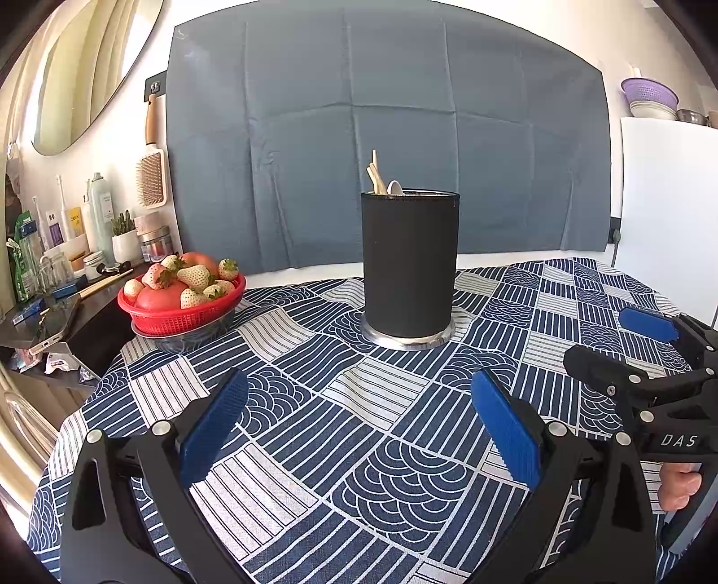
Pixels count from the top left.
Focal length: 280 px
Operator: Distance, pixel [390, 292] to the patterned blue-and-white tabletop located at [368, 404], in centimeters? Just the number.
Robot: 11.6
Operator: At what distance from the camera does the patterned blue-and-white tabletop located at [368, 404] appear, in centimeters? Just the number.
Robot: 22.3
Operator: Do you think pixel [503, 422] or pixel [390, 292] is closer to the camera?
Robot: pixel [503, 422]
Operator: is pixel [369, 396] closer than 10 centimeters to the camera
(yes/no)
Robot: No
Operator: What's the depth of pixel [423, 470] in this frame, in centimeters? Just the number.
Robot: 15.9
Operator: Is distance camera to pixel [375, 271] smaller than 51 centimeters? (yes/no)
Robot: Yes
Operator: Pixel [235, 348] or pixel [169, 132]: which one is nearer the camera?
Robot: pixel [235, 348]
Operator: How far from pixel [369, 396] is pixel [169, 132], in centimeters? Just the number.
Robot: 59.7
